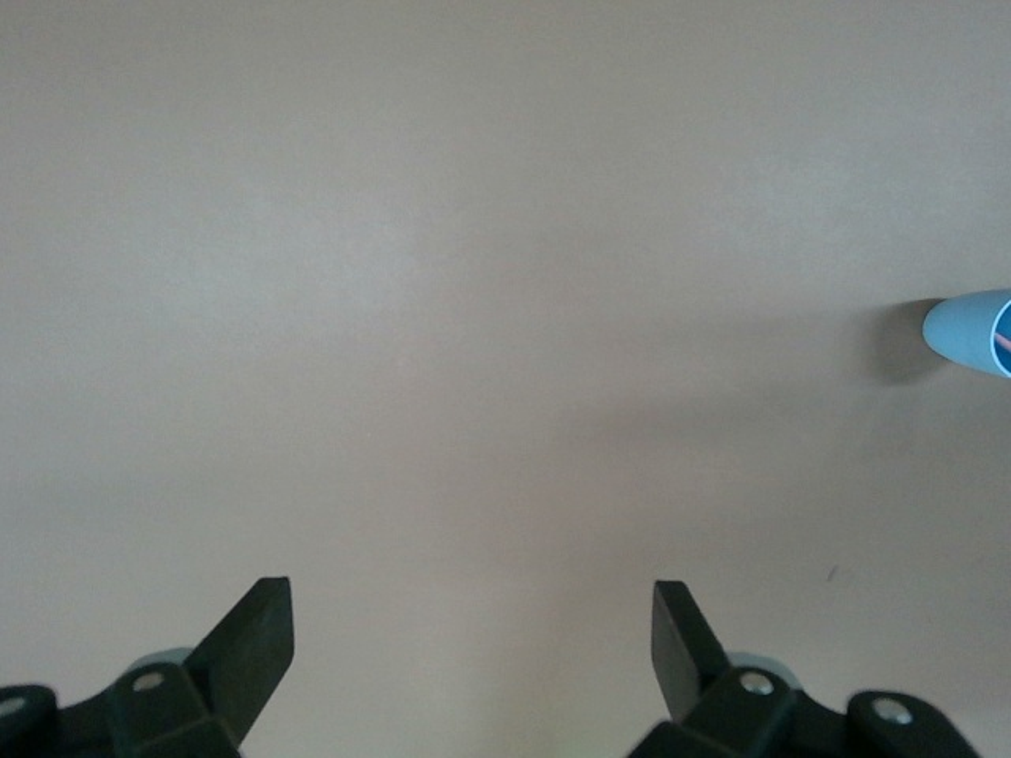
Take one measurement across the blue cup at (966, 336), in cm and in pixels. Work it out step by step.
Physical size ≈ 6.2 cm
Edge pixels: (966, 296), (966, 365)
Apparent size = 365 - 296 = 69 px
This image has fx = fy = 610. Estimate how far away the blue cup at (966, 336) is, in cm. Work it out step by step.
Distance = focal length · physical size / apparent size = 610 · 6.2 / 69 = 54.8 cm
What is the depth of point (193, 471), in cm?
61.9
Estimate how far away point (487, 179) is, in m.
0.571
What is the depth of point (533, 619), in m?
0.642
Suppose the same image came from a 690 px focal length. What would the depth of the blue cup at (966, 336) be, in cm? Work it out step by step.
Distance = focal length · physical size / apparent size = 690 · 6.2 / 69 = 62.0 cm
